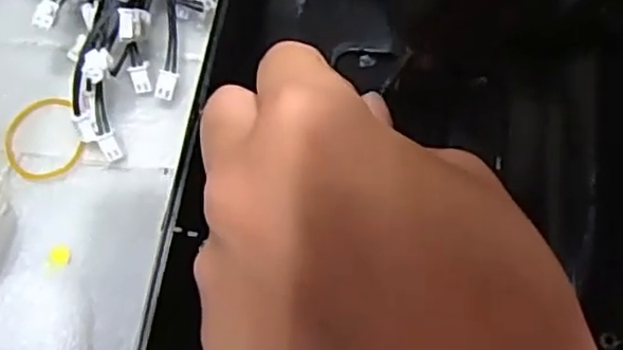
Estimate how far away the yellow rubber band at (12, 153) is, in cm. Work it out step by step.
Edges: (44, 98), (44, 179)
Actual span ≈ 2.8 cm
Span in the image = 179 - 98 = 81 px
Focal length ≈ 680 px
Distance from the camera = focal length × actual span / span in the image = 680 × 2.8 / 81 = 23.5 cm
